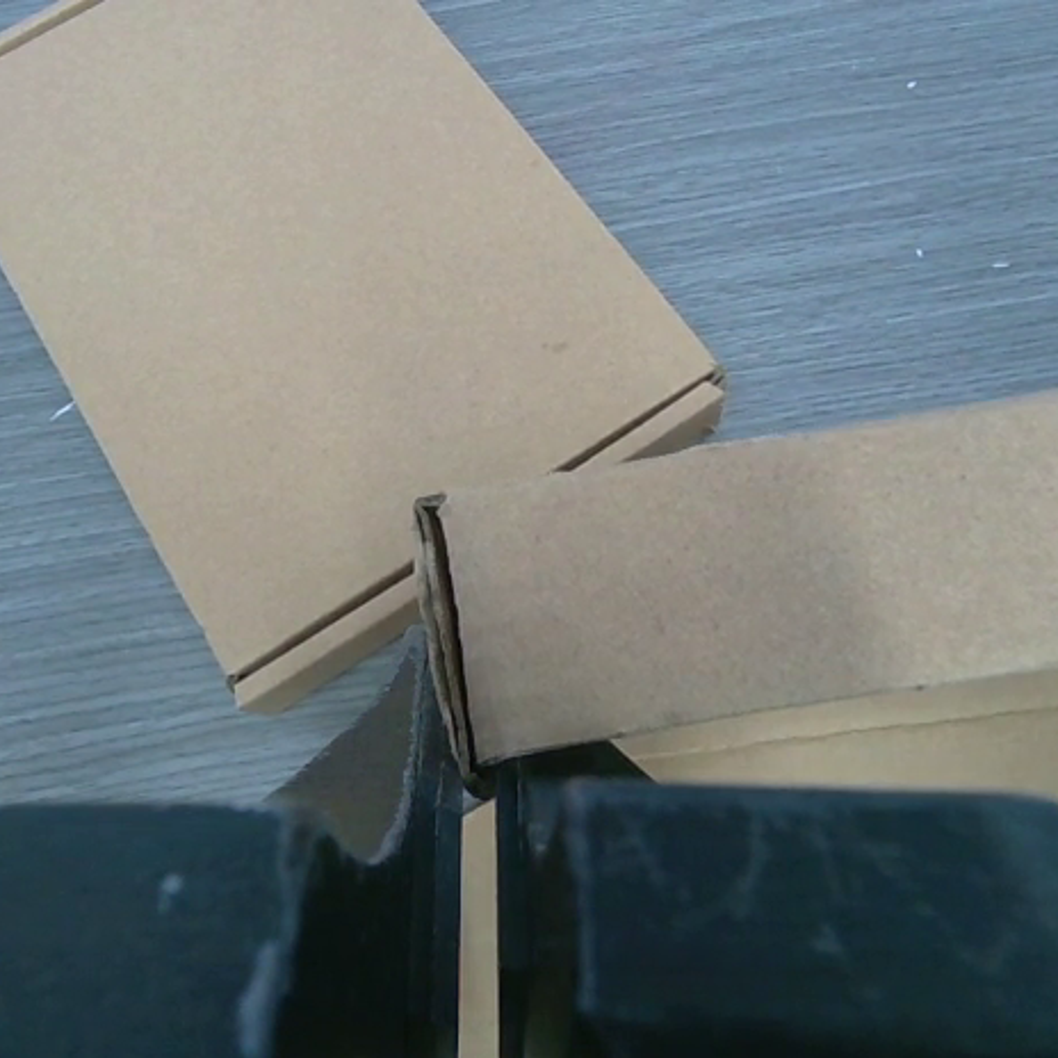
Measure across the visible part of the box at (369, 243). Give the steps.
Physical size: about 12.9 cm
Opposite edges: (78, 403), (538, 151)
Size in pixels = sqrt((538 - 78)^2 + (403 - 151)^2) = 525 px
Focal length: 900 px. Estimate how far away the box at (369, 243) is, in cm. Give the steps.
Depth = focal length * physical size / size in pixels = 900 * 12.9 / 525 = 22.1 cm
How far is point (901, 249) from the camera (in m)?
0.246
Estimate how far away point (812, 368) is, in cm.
23.7
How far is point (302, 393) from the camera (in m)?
0.210
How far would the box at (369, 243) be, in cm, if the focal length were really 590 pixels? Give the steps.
Depth = focal length * physical size / size in pixels = 590 * 12.9 / 525 = 14.5 cm
